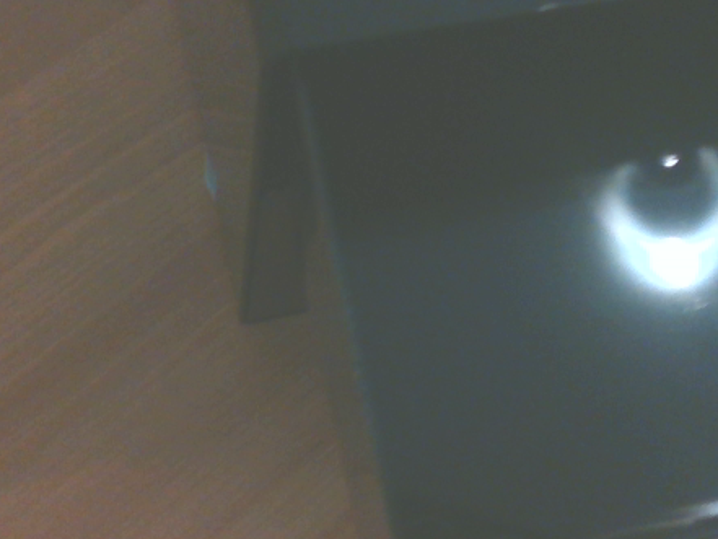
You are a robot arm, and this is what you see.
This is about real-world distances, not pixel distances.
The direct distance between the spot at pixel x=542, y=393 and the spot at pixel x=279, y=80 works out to sixteen centimetres.
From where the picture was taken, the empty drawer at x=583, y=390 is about twenty-eight centimetres away.
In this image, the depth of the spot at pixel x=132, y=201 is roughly twenty-nine centimetres.
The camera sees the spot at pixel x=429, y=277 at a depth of twenty-eight centimetres.
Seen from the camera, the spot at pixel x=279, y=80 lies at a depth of fourteen centimetres.
